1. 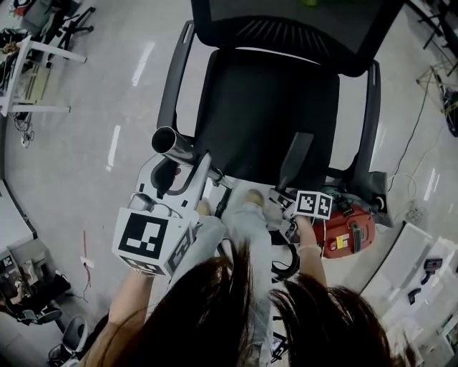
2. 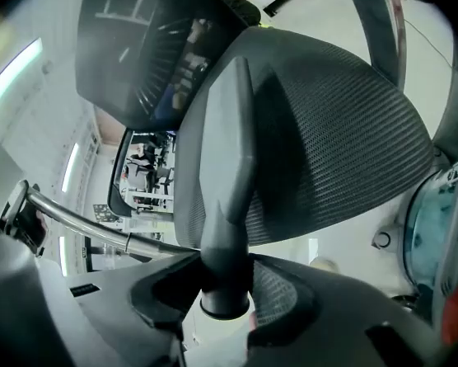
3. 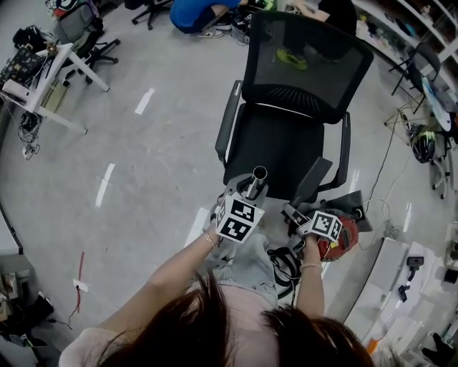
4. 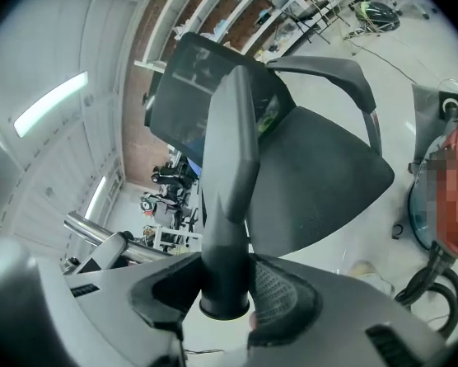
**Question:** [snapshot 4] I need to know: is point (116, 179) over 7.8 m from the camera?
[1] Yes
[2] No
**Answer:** 2

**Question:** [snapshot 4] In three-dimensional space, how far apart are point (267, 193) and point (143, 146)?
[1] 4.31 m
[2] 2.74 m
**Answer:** 1

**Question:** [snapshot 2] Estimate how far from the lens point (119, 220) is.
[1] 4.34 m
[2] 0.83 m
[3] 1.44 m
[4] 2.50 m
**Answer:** 3

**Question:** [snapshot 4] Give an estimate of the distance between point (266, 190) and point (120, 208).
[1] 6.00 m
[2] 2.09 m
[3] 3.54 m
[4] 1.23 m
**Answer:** 1

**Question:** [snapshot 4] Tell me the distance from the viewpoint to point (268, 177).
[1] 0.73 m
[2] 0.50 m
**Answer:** 2

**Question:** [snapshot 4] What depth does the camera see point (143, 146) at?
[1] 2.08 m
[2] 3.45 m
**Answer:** 2

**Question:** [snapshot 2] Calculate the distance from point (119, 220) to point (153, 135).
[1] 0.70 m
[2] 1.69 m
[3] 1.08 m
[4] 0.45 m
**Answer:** 2

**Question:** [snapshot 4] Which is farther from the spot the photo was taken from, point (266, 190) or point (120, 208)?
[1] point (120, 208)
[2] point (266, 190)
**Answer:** 1

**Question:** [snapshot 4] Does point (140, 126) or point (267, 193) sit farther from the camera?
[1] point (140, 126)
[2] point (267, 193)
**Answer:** 1

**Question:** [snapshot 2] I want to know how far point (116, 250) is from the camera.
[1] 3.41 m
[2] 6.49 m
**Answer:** 1

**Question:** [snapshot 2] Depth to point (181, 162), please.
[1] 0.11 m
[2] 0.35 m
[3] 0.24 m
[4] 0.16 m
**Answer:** 2

